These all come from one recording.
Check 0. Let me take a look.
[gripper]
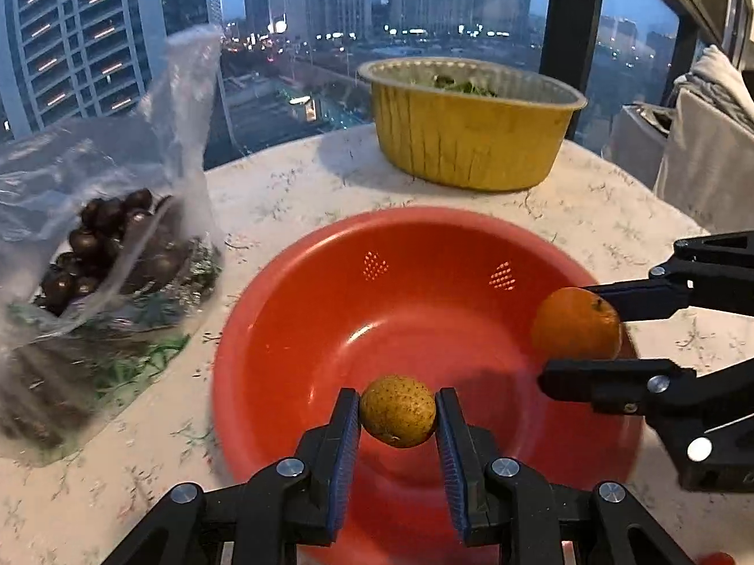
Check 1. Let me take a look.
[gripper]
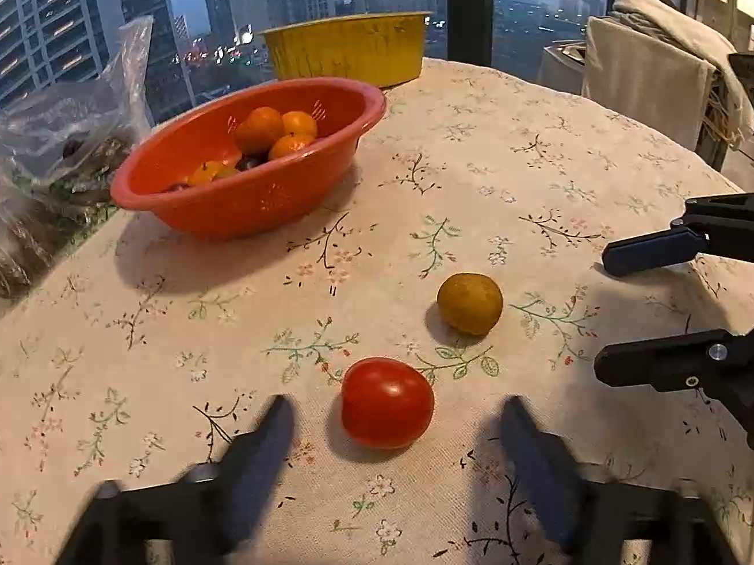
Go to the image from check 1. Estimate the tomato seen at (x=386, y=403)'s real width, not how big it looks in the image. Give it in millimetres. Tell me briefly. To grasp the tomato seen at (x=386, y=403), the gripper must open about 31 millimetres.
